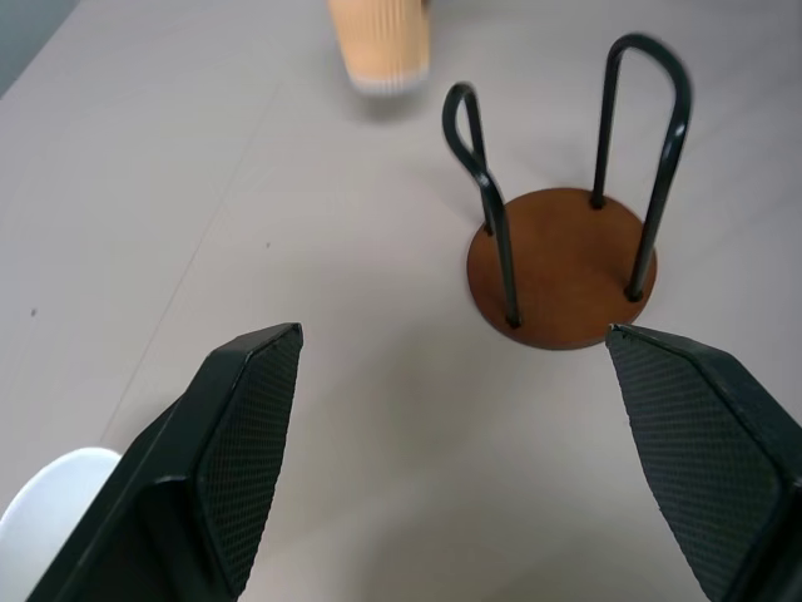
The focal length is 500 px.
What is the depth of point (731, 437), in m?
0.066
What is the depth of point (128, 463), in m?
0.060
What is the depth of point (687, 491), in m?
0.076
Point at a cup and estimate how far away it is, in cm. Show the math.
Position in the image: (382, 34)
Edge pixels: (341, 47), (429, 47)
Apparent span = 429 - 341 = 88 px
Actual span ≈ 5.5 cm
Depth = focal length × actual span / apparent span = 500 × 5.5 / 88 = 31.2 cm
